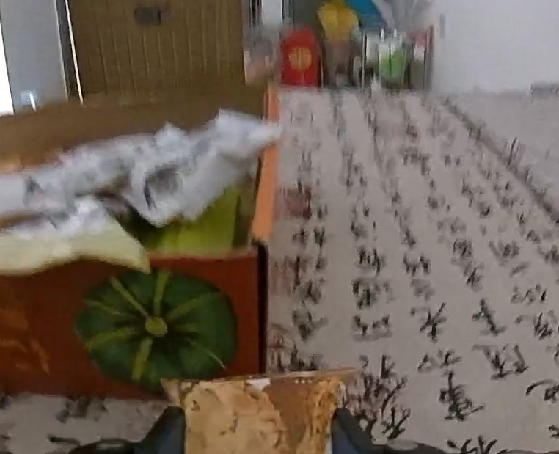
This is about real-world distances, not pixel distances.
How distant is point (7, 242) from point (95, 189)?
0.07 metres

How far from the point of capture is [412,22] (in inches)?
86.18

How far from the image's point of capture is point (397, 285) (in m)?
0.28

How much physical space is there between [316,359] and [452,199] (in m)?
0.20

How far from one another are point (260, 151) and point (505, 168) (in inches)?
10.60

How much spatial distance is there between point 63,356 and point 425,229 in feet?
0.76

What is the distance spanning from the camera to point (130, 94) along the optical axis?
1.17 metres

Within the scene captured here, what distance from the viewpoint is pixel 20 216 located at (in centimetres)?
19.3

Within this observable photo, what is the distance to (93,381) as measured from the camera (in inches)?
7.82

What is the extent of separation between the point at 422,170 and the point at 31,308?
326 mm

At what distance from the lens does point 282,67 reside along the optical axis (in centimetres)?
192.2

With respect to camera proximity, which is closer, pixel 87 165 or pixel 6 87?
pixel 87 165

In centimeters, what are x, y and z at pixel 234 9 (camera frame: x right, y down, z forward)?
(-9.8, -49.8, 117.4)

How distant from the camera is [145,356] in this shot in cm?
19.0

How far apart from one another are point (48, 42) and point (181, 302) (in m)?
3.45

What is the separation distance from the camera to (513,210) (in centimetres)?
36.1

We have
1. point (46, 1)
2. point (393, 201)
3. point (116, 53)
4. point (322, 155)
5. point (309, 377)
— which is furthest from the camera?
point (46, 1)

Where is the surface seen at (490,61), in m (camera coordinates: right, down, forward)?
(0.568, -0.460, 1.359)

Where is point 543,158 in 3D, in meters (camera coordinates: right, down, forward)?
(0.227, -0.064, 0.431)

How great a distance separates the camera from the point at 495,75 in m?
1.33

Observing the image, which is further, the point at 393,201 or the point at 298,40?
the point at 298,40

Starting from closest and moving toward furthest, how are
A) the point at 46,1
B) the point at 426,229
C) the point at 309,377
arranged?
the point at 309,377 → the point at 426,229 → the point at 46,1

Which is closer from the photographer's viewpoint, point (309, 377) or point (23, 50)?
point (309, 377)
